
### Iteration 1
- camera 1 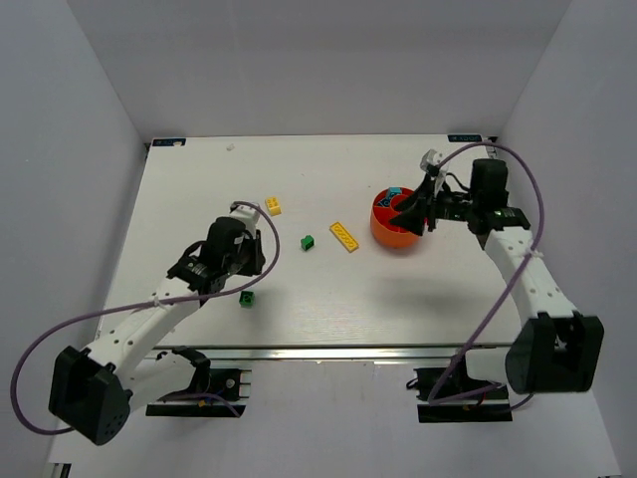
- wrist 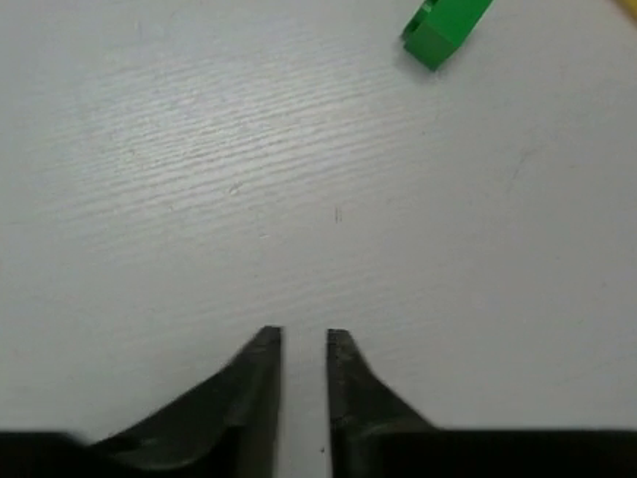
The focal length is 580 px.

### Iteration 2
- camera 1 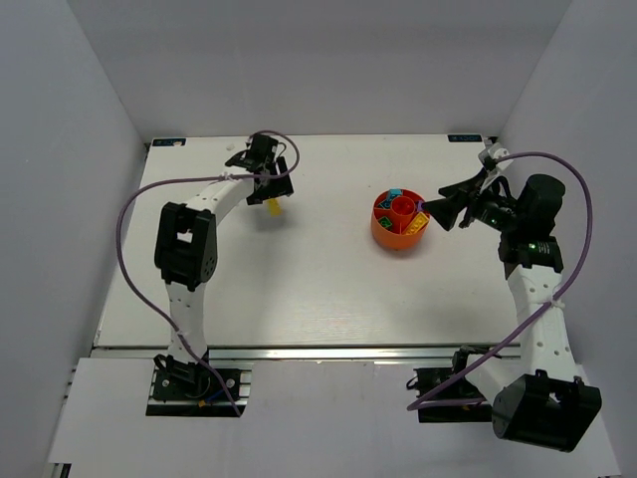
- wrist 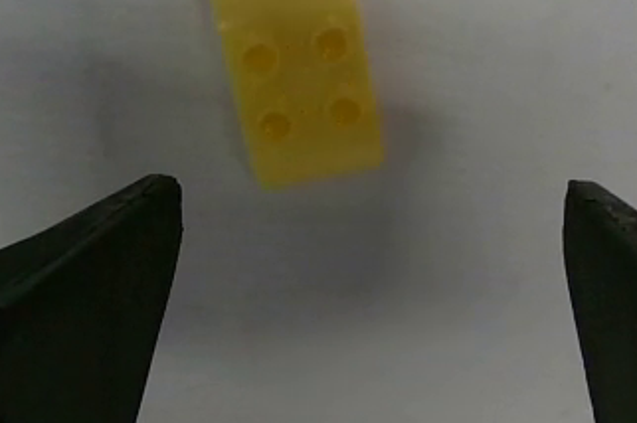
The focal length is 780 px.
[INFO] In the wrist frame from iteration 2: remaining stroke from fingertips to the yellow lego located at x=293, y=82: 0.035 m
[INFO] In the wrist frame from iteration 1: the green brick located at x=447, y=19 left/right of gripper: right
